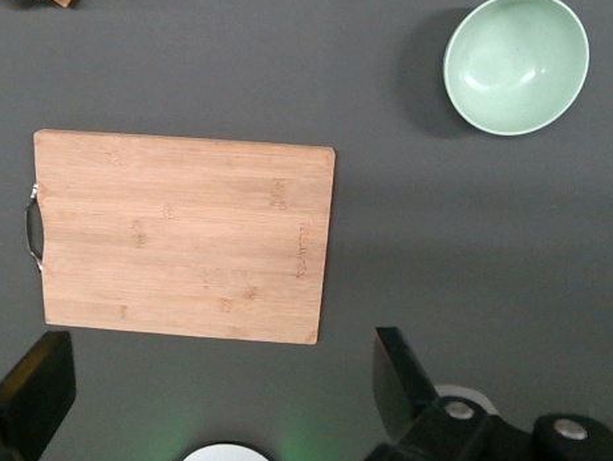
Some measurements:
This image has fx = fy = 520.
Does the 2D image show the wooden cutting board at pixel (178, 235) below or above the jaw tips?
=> Above.
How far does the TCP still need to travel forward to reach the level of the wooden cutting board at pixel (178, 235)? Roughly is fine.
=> 42 centimeters.
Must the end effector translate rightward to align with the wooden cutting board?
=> No.
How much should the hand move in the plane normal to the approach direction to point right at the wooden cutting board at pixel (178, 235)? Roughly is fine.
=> Left by 8 centimeters, down by 5 centimeters.
